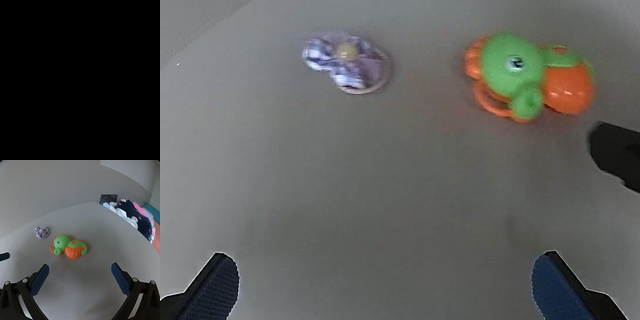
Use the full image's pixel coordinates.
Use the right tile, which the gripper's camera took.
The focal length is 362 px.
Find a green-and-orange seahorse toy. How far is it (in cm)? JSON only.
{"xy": [531, 79], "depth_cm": 15.7}
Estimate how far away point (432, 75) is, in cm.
19.1
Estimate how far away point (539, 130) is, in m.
0.17
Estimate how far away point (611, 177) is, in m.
0.16
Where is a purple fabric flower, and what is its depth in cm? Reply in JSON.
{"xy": [344, 64], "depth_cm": 17.5}
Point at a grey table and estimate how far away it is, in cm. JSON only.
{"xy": [385, 202], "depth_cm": 14.8}
